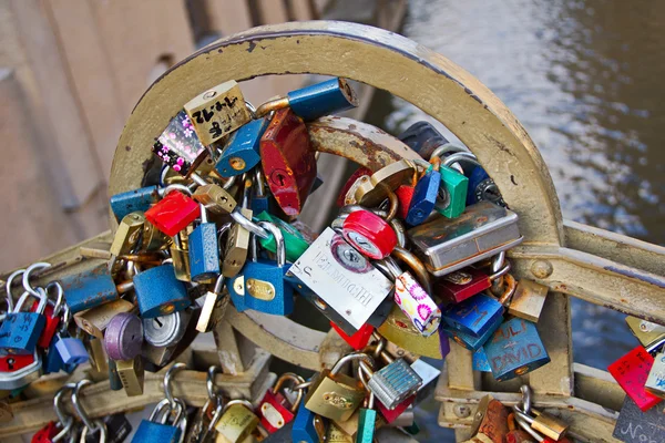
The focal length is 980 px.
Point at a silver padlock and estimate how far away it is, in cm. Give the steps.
Position in the image: (464, 237)
Endpoints: (413, 251), (517, 223)
Apparent size = sqrt((517 - 413)**2 + (251 - 223)**2) = 108 px
True size ~ 6.5 cm
Distance from the camera = focal length * true size / apparent size = 980 * 6.5 / 108 = 59.0 cm
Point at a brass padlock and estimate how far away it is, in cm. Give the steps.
Position in the image: (337, 391)
Endpoints: (318, 414), (366, 354)
Apparent size = sqrt((366 - 318)**2 + (414 - 354)**2) = 77 px
True size ~ 5.4 cm
Distance from the camera = focal length * true size / apparent size = 980 * 5.4 / 77 = 68.7 cm
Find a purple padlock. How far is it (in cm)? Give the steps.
Position in the image: (123, 337)
Endpoints: (119, 359), (129, 312)
Apparent size = sqrt((129 - 119)**2 + (359 - 312)**2) = 48 px
True size ~ 3.2 cm
Distance from the camera = focal length * true size / apparent size = 980 * 3.2 / 48 = 65.3 cm
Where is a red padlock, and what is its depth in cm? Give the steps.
Position in the image: (288, 161)
Endpoints: (283, 109), (294, 215)
Apparent size = sqrt((294 - 283)**2 + (215 - 109)**2) = 107 px
True size ~ 6.8 cm
Distance from the camera = focal length * true size / apparent size = 980 * 6.8 / 107 = 62.3 cm
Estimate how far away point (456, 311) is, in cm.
62.0
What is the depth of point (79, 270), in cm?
73.1
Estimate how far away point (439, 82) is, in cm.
58.1
